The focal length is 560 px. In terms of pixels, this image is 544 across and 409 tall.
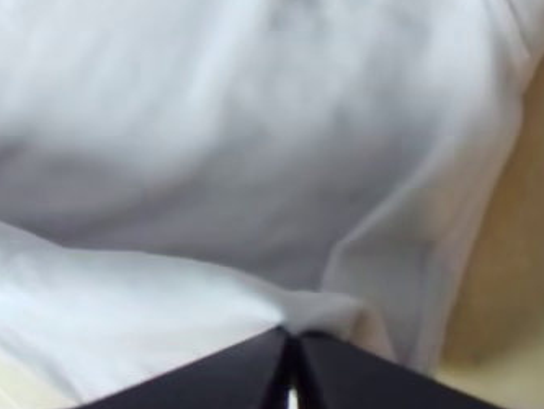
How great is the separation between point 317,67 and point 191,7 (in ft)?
0.167

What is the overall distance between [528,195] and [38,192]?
0.192 meters

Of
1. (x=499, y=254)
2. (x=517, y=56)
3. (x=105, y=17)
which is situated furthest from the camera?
(x=105, y=17)

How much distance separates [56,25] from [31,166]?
60 millimetres

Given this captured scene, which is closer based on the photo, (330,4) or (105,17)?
(330,4)

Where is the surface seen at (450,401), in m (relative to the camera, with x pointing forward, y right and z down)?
(0.061, 0.021, 0.023)

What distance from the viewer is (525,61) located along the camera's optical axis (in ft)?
0.516

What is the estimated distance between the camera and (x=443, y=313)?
181 mm

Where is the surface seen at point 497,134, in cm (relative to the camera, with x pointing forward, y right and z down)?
(16.5, 7.0, -2.2)

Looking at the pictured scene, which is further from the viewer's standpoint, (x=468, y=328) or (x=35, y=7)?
(x=35, y=7)

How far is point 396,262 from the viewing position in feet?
0.583

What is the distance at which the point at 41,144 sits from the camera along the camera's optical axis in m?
0.220

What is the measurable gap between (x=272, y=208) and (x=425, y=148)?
5.6 centimetres

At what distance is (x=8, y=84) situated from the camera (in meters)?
0.220

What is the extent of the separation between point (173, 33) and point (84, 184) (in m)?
0.071

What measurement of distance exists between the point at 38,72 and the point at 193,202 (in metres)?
0.088

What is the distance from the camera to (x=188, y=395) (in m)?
0.064

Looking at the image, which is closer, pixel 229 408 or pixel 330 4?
pixel 229 408

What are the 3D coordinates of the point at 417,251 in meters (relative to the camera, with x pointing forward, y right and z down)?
(0.176, 0.047, 0.015)

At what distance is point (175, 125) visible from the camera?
19.8cm

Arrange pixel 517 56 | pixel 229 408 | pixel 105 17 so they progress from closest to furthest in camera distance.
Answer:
1. pixel 229 408
2. pixel 517 56
3. pixel 105 17

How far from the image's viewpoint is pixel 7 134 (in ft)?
0.740

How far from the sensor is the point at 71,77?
0.210 m
